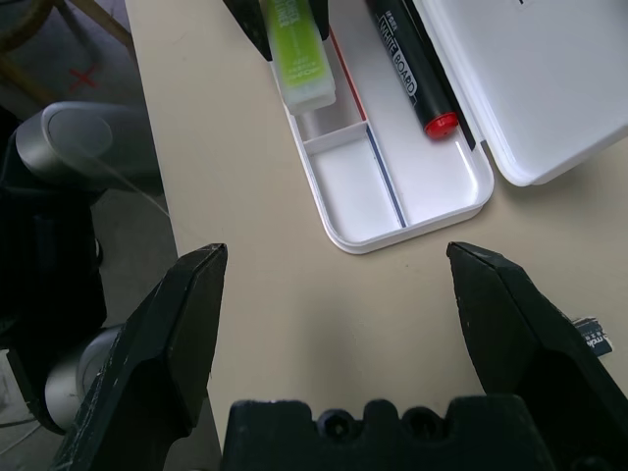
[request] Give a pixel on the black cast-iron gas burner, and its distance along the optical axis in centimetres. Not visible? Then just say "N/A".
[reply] N/A
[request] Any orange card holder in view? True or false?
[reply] false
